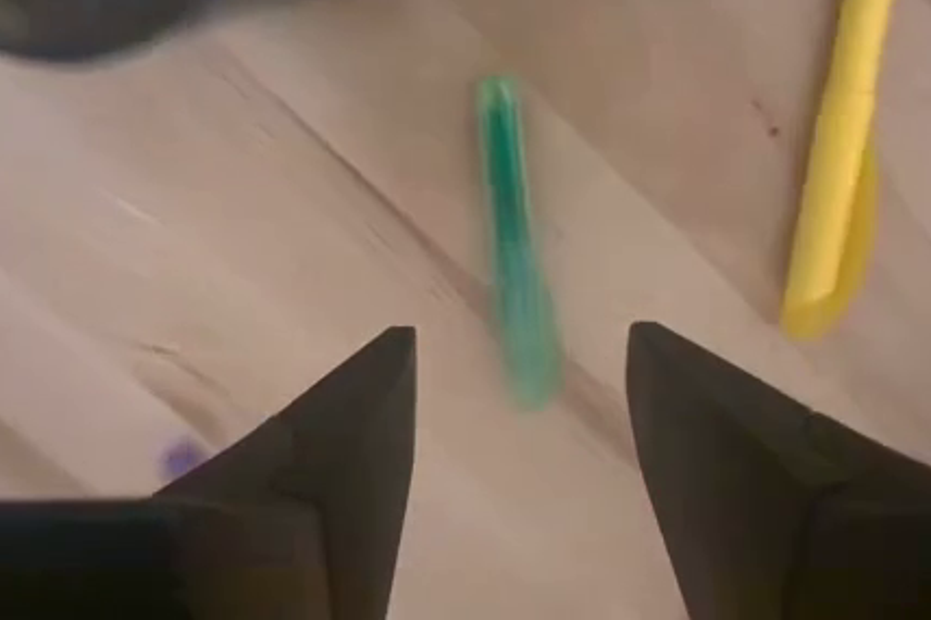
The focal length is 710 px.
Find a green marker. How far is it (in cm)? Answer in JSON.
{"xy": [516, 240], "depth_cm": 18.7}
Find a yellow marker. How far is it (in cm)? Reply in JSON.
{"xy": [847, 77], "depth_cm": 16.8}
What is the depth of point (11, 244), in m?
0.200
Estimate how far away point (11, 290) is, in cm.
20.4
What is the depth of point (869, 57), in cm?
16.7
